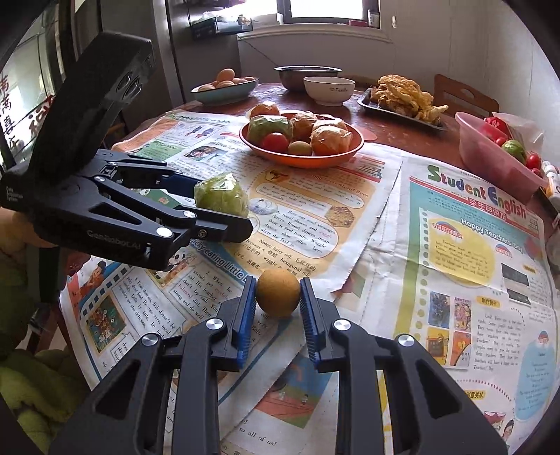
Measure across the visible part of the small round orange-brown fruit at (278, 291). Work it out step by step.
Real span ≈ 2.9 cm
Opposite edges: (278, 268), (278, 319)
Span in the image = 319 - 268 = 51 px
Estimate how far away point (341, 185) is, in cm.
20.3
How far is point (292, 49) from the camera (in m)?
0.92
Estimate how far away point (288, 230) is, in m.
0.17
